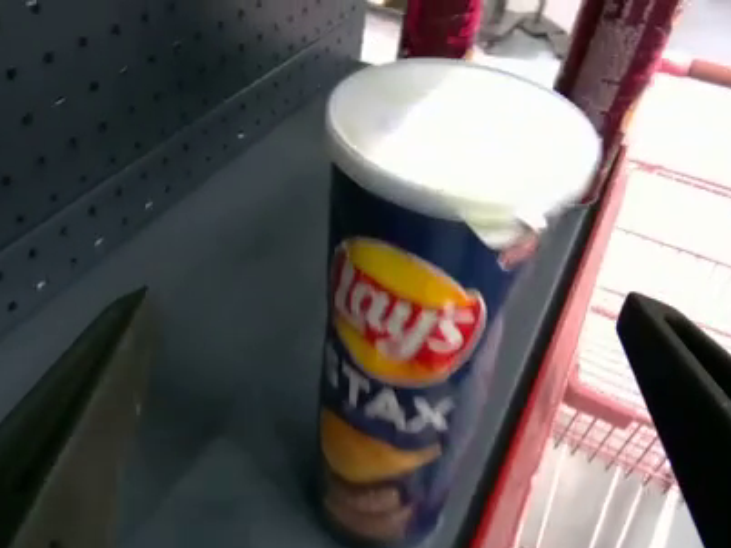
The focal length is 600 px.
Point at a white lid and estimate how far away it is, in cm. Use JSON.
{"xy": [460, 139], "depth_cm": 15.2}
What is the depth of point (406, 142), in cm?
15.0
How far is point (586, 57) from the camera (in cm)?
42.0
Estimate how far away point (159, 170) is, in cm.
44.0
